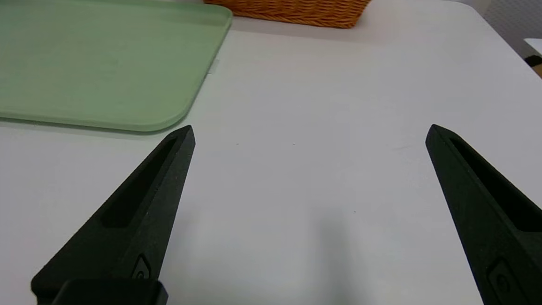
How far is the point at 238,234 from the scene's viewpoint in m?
0.198

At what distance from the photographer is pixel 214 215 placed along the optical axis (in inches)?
8.17

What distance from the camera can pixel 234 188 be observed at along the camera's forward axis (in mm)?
225

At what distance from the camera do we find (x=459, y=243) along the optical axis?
0.198 meters

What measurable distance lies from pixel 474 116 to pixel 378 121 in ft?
0.351

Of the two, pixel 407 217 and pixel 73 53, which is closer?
pixel 407 217

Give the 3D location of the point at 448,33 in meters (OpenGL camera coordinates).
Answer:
(0.271, 0.182, -0.452)

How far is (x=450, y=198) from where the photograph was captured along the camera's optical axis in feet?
0.349

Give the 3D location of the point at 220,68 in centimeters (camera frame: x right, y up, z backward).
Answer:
(-5.7, 9.5, -34.6)

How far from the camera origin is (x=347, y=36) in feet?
1.387

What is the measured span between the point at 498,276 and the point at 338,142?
0.624ft

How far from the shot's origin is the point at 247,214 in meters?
0.209

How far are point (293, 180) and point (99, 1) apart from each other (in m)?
0.427

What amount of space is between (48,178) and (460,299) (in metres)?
0.284

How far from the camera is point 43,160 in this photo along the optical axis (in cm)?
23.8

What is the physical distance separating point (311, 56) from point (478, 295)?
29.6 cm

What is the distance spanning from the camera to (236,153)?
9.83 inches

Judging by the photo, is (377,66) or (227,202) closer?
(227,202)

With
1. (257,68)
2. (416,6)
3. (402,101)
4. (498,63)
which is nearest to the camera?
(402,101)

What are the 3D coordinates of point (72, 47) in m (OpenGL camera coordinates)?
(-0.231, 0.122, -0.361)

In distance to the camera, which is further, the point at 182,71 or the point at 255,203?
the point at 182,71

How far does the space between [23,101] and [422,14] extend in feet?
1.825

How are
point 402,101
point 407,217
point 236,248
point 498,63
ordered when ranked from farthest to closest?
point 498,63 > point 402,101 > point 407,217 > point 236,248
